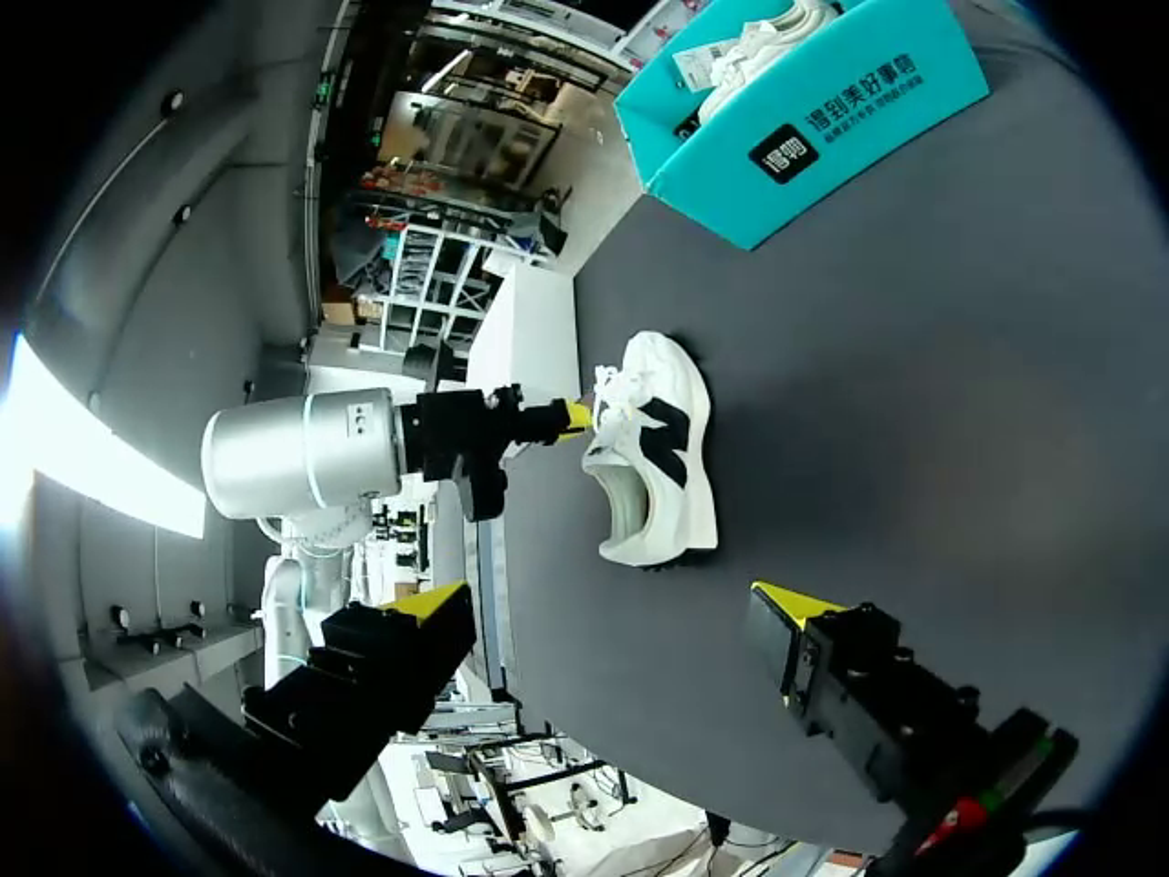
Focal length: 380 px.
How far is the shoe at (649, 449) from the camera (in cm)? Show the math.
Real span ≈ 13.2 cm
Edges: (584, 453), (703, 446)
Span in the image = √((703 - 584)² + (453 - 446)²) = 119 px
Depth = focal length · real span / span in the image = 380 · 13.2 / 119 = 42.2 cm
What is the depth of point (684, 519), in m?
0.392
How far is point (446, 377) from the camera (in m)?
3.552
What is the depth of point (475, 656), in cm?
131.9
